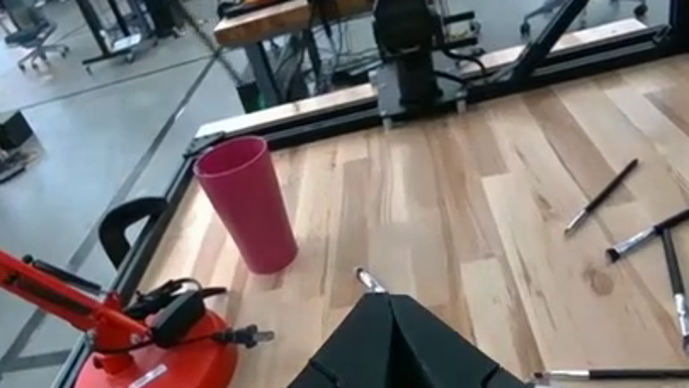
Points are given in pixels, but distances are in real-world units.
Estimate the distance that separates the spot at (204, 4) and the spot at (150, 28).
0.60 meters
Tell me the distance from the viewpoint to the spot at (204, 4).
5.68 meters
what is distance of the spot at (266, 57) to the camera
1.92 meters
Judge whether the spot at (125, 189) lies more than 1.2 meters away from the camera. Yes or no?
yes
